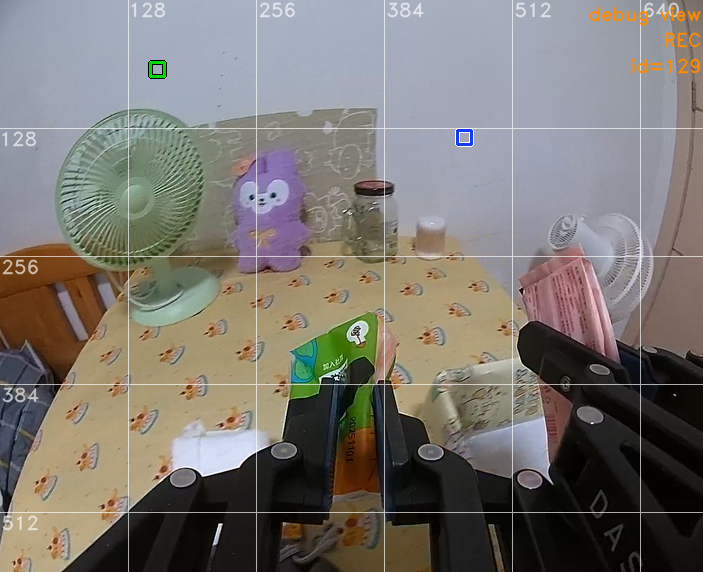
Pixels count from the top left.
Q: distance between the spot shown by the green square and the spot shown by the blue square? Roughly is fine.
about 0.64 metres
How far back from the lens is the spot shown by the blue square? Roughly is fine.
about 0.61 metres
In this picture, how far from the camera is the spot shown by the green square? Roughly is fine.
about 0.45 metres
